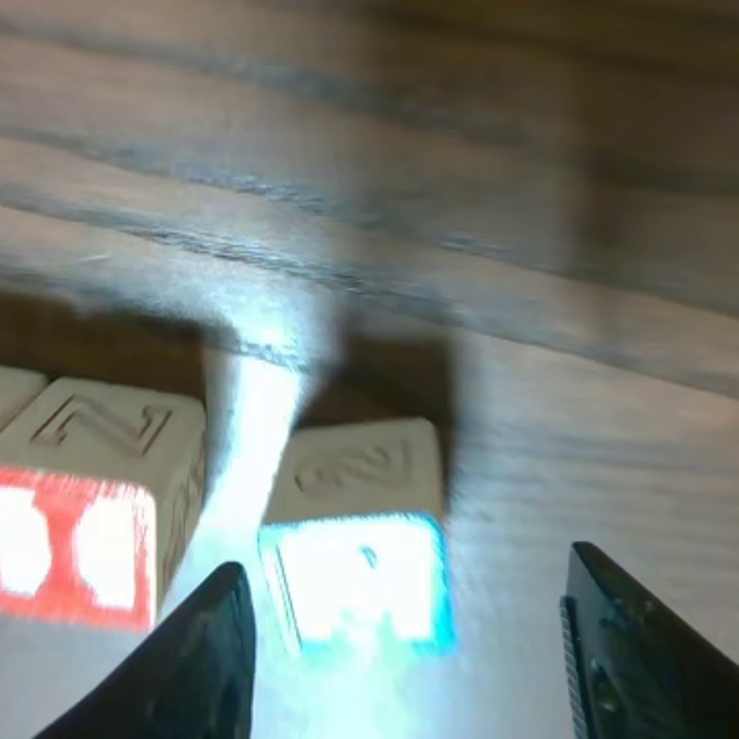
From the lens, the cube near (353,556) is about 10.7 centimetres away.
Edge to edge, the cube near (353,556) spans 2.9 centimetres.
